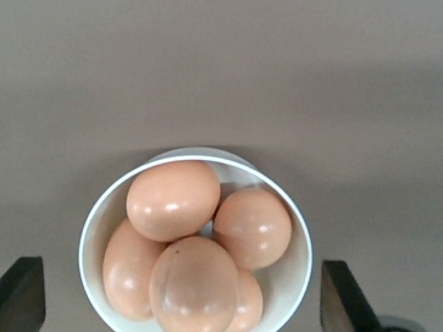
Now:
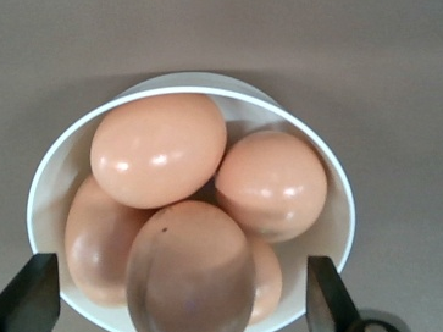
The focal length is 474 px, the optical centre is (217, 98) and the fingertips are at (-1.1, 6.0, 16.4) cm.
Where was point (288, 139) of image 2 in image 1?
[264, 194]
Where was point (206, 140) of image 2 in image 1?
[206, 193]
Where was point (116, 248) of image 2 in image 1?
[141, 272]
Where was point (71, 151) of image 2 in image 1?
[111, 203]
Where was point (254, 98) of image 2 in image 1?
[240, 164]
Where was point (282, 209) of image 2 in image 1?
[258, 243]
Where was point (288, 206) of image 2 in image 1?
[263, 241]
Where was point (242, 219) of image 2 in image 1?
[230, 249]
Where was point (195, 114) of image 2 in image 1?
[198, 175]
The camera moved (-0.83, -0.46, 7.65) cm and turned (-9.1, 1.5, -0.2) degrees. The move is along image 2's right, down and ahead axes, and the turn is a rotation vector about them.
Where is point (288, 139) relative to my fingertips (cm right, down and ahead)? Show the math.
In image 1: (264, 194)
Lens distortion: small
Without the rotation = (264, 194) rotated by (9.1, -1.5, 0.2) degrees = (250, 117)
Shift in x = 250 - 288 = -38 px
Pixels from centre = 250 - 217 = 33 px
Depth = (focal length · move right - pixels from centre · move ahead) / shift = (474 · (-0.83) - 33 · 7.65) / (-38) = (-393.42 - 252.45) / (-38) = -645.87 / (-38) = 17.0 cm
Right of the camera = (x - centre x) · depth / focal length = (288 - 217) · 17.0 / 474 = 2.5 cm
Down from the camera = (y - centre y) · depth / focal length = (139 - 98) · 17.0 / 474 = 1.5 cm
Offset = (right, down, depth) - fingertips = (2.5, 1.5, 17.0) - (-1.1, 6.0, 16.4) = (3.6, -4.5, 0.6) cm
If I closed now, would that point be between the fingertips? no
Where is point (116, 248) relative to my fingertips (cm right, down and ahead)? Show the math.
In image 1: (141, 272)
Lens distortion: small
Without the rotation = (141, 272) rotated by (9.1, -1.5, 0.2) degrees = (131, 191)
Shift in y = 191 - 248 = -57 px
Pixels from centre = 191 - 98 = 93 px
Depth = (focal length · move down - pixels from centre · move ahead) / shift = (474 · (-0.46) - 93 · 7.65) / (-57) = (-218.04 - 711.45) / (-57) = -929.49 / (-57) = 16.3 cm
Right of the camera = (x - centre x) · depth / focal length = (116 - 217) · 16.3 / 474 = -3.5 cm
Down from the camera = (y - centre y) · depth / focal length = (248 - 98) · 16.3 / 474 = 5.2 cm
Offset = (right, down, depth) - fingertips = (-3.5, 5.2, 16.3) - (-1.1, 6.0, 16.4) = (-2.4, -0.8, -0.1) cm
If I closed now, would that point be between the fingertips? maybe
